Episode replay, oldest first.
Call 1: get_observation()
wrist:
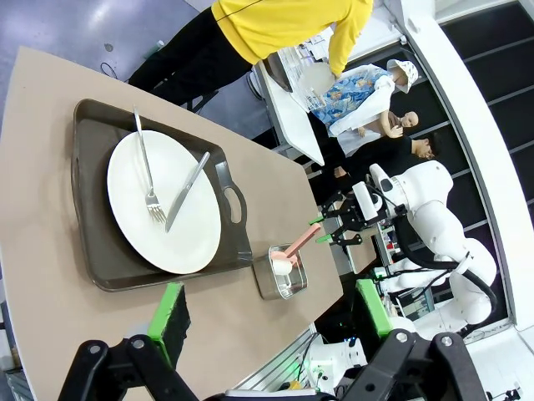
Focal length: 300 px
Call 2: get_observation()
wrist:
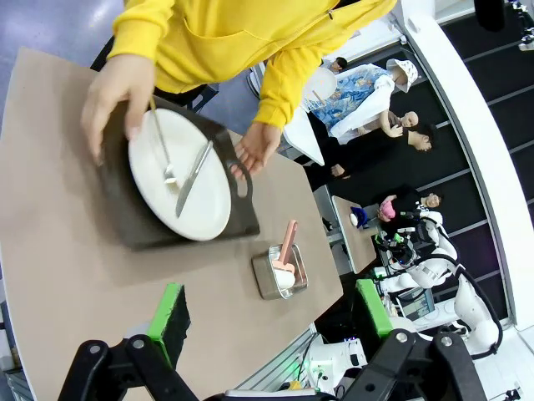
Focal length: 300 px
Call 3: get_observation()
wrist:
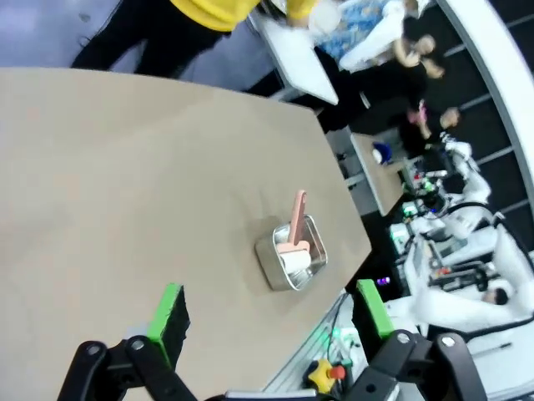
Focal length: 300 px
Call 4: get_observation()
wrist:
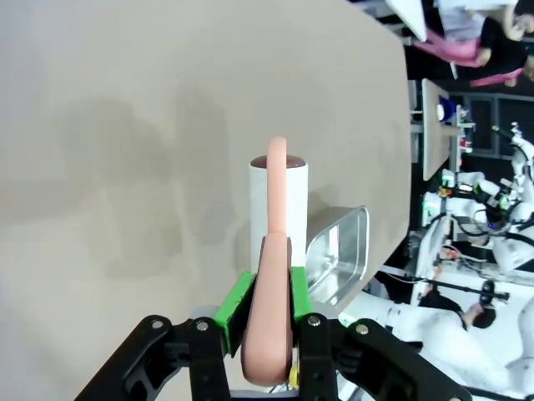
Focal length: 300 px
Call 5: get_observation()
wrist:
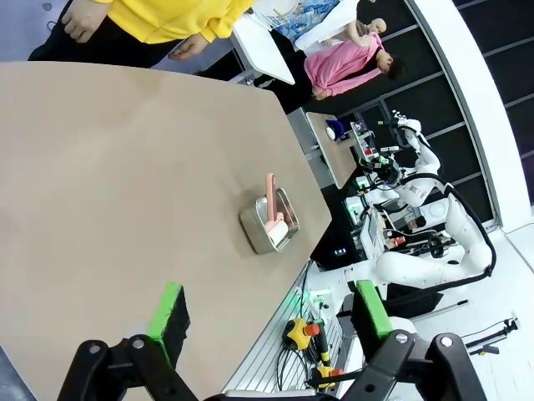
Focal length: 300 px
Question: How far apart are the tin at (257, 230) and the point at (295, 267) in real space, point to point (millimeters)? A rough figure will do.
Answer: Approximately 232 mm.

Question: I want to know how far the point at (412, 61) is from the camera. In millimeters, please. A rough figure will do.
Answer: 3750 mm.

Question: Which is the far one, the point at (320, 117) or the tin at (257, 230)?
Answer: The more distant is the point at (320, 117).

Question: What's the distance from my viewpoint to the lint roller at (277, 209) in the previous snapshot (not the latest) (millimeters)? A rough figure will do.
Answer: The lint roller at (277, 209) in the previous snapshot (not the latest) sits about 181 mm away.

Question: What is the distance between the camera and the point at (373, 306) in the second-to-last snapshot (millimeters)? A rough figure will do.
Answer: Maybe 821 mm.

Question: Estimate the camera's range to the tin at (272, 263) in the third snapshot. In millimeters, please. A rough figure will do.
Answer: The depth is 546 mm.

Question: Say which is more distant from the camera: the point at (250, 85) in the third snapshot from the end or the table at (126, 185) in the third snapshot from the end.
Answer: The point at (250, 85) in the third snapshot from the end is farther.

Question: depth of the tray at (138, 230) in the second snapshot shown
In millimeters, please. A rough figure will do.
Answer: It's 434 mm away.

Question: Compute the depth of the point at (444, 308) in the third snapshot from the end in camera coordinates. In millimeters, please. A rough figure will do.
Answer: Estimated at 781 mm.

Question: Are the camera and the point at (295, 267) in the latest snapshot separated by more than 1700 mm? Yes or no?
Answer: no

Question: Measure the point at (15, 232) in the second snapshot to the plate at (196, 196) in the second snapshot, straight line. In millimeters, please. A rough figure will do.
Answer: I get 346 mm.

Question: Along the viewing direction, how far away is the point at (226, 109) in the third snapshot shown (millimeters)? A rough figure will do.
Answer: Roughly 667 mm.

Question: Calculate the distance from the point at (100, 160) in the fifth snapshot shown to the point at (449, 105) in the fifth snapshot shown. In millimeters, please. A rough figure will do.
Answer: That's roughly 4646 mm.

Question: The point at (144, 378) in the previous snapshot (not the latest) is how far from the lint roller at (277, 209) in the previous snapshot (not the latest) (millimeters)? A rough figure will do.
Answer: My estimate is 121 mm.

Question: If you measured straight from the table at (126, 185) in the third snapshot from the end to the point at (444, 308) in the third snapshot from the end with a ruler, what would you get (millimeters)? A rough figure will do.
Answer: Around 905 mm, point to point.

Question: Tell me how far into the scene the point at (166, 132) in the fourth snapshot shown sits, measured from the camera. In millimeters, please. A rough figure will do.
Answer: Maybe 239 mm.

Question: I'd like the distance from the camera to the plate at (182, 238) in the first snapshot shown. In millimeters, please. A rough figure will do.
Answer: Roughly 497 mm.

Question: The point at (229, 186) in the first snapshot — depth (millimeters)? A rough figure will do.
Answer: Around 693 mm.

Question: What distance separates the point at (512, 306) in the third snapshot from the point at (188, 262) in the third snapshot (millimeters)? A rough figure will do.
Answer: Around 887 mm.

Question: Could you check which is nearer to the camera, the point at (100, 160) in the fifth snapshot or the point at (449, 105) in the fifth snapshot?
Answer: The point at (100, 160) in the fifth snapshot is in front.

